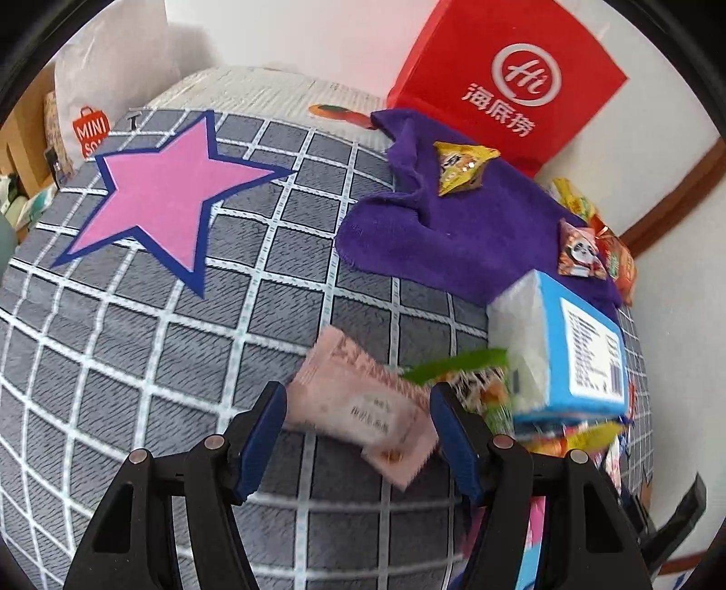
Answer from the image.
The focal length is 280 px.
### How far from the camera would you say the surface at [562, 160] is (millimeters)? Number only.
360

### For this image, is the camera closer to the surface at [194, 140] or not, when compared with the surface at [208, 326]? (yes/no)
No

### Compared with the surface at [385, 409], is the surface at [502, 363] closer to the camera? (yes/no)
No

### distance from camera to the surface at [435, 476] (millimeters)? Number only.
132

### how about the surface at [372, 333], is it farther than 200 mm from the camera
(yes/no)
No

